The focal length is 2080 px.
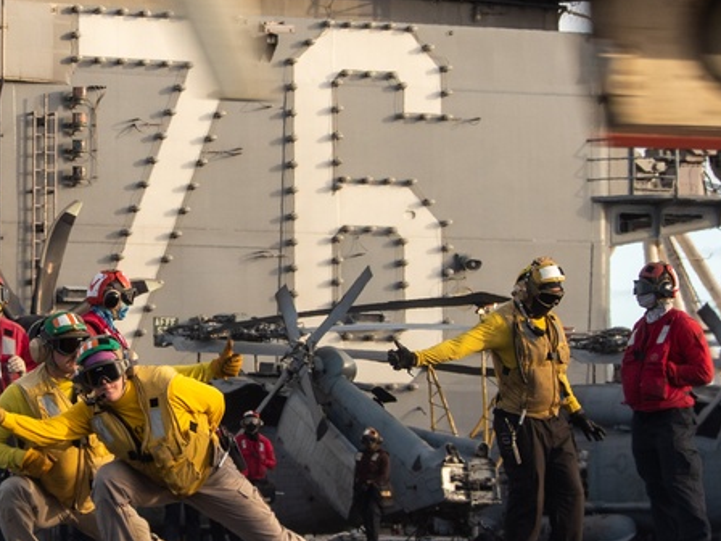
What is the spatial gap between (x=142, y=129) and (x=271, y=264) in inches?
119

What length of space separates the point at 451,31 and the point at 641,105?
96.2ft

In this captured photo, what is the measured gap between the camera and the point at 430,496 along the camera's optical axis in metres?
21.8

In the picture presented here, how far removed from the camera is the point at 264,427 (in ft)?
82.9

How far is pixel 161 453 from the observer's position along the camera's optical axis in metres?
10.9

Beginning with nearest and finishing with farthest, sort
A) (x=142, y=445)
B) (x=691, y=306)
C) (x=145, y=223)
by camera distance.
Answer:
1. (x=142, y=445)
2. (x=691, y=306)
3. (x=145, y=223)

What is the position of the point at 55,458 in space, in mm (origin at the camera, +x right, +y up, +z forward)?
(-1773, -1092, 12110)

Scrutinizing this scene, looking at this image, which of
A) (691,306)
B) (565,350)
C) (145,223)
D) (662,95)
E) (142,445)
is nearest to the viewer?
(662,95)

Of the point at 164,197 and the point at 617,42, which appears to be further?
the point at 164,197

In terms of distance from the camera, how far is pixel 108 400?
35.8 feet

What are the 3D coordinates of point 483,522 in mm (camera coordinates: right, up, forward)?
(1361, -2798, 23541)

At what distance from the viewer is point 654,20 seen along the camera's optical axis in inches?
238

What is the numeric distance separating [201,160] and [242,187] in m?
0.87

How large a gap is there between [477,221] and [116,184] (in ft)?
20.9

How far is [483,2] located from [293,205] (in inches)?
276

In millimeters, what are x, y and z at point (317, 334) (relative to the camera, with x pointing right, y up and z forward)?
(-468, -694, 22884)

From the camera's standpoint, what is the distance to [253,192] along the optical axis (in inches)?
1324

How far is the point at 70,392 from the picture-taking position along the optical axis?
497 inches

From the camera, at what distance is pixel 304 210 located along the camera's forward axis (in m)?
33.9

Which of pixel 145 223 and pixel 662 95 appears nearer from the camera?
pixel 662 95

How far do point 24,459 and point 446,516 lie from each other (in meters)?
11.0

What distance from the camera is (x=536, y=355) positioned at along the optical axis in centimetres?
1284
